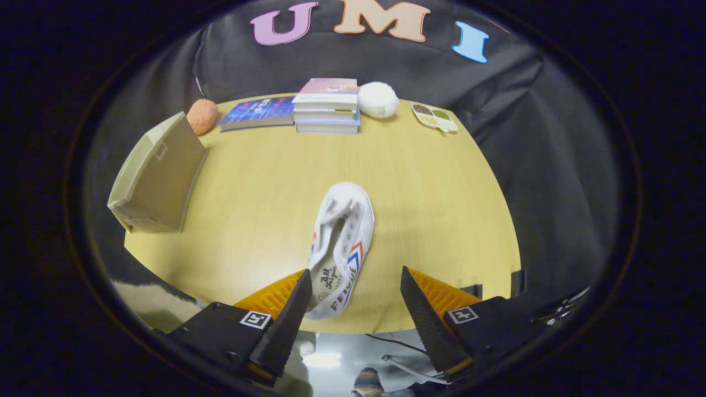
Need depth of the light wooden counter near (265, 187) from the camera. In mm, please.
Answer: 329 mm.
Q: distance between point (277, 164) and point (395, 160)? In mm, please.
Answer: 271 mm.
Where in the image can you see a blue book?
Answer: (258, 113)
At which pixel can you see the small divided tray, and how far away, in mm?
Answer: (434, 117), 528 mm
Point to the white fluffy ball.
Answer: (378, 99)
